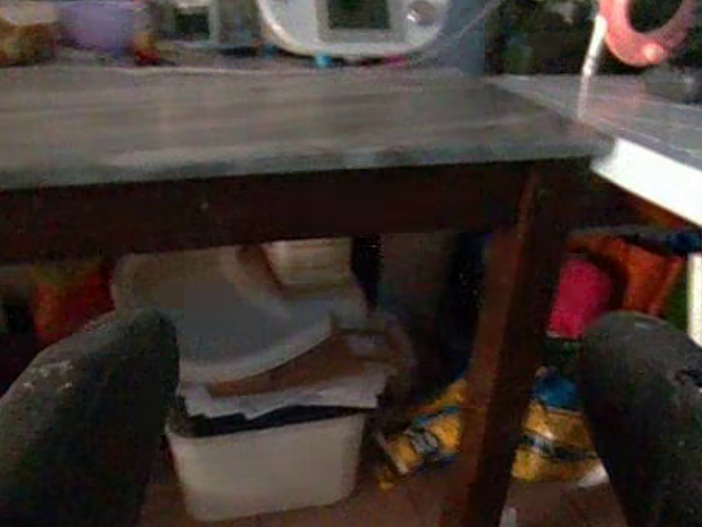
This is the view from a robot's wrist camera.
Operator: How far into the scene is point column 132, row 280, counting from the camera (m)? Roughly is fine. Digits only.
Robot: 1.12
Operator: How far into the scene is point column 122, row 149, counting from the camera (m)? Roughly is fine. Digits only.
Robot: 0.53
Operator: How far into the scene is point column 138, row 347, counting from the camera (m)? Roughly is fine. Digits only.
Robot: 0.08
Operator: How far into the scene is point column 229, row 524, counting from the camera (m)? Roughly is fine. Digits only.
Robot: 1.03
